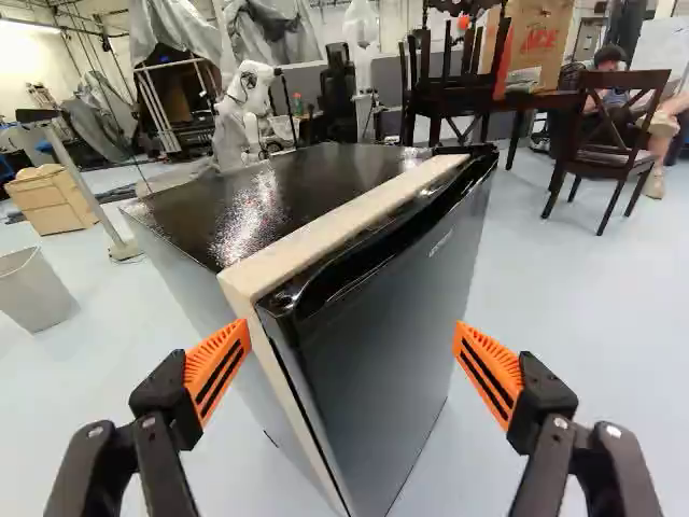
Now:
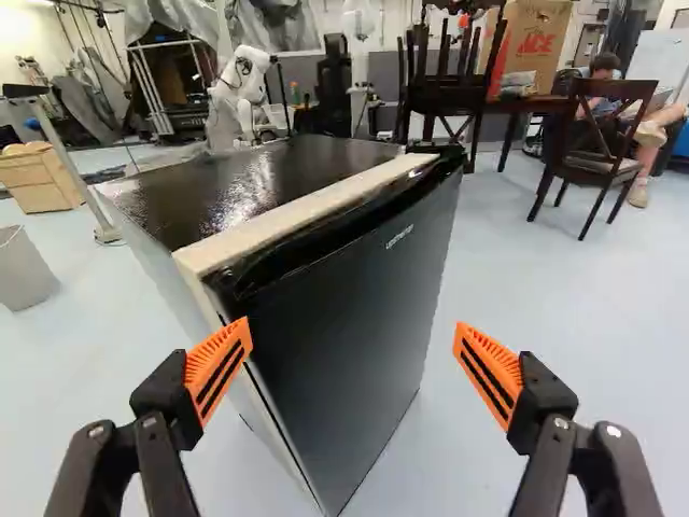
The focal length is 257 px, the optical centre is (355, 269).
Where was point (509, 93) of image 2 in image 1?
[516, 90]
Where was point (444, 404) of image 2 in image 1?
[474, 413]
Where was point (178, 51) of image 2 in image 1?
[182, 70]
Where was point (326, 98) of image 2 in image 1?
[330, 107]
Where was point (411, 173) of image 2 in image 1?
[445, 176]
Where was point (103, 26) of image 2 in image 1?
[109, 50]
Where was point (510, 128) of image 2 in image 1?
[517, 125]
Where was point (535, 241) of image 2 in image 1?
[551, 239]
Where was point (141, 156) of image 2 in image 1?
[151, 174]
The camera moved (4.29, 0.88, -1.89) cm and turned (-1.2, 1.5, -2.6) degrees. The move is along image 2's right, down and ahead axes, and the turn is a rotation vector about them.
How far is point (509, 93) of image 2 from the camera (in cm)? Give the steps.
Match in image 1: (516, 90)
Lens distortion: small
Without the rotation = (516, 90) rotated by (1.2, -1.5, 2.6) degrees = (517, 92)
Parallax in x = 517 - 509 = 8 px, too small to triangulate
Depth: about 190.7 cm
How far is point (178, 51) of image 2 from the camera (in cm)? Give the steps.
Match in image 1: (182, 70)
Lens distortion: too large to triangulate
Depth: about 381.9 cm
